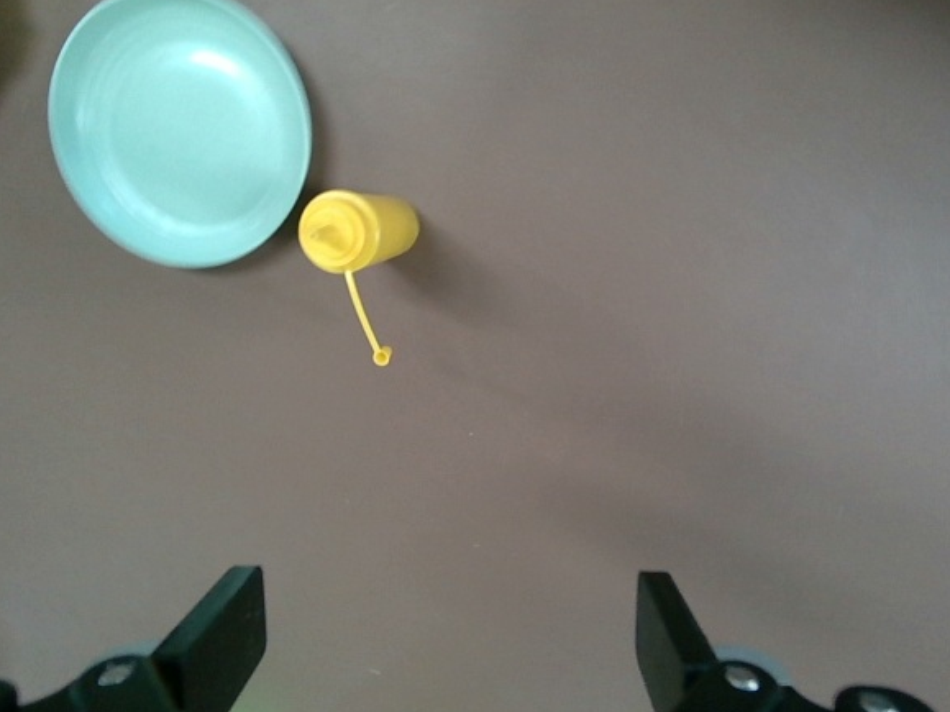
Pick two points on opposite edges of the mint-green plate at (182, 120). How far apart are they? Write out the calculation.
Real size ~ 20.2 cm
Edge pixels: (50, 124), (310, 124)
Apparent size = 310 - 50 = 260 px
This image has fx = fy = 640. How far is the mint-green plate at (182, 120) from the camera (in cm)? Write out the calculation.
Depth = focal length * real size / apparent size = 640 * 20.2 / 260 = 49.7 cm
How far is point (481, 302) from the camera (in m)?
0.51
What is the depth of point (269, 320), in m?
0.53
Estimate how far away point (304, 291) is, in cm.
52.0
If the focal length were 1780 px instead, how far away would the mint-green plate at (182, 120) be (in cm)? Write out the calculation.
Depth = focal length * real size / apparent size = 1780 * 20.2 / 260 = 138.3 cm
